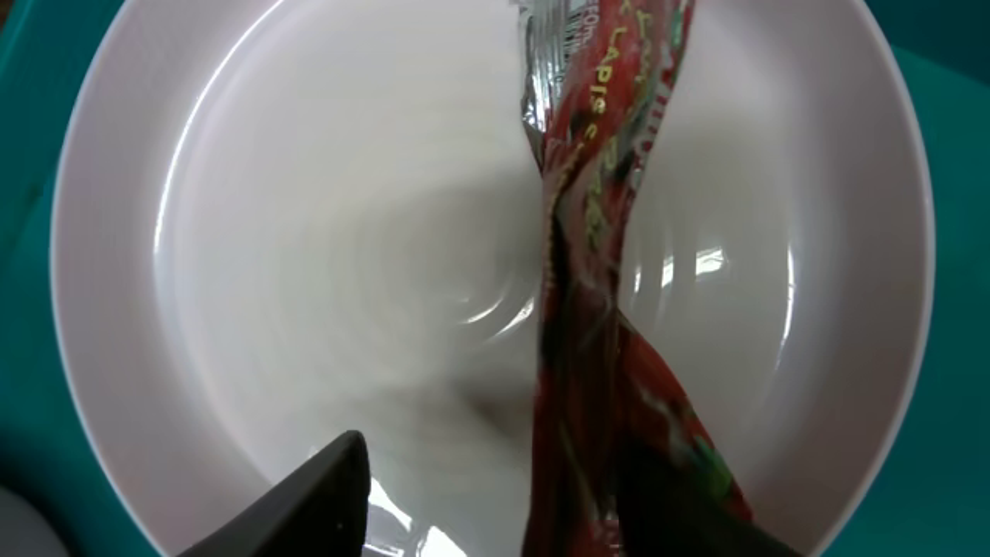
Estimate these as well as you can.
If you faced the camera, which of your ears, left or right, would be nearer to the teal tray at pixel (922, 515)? left
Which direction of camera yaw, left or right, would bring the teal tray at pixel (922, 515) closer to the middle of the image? right
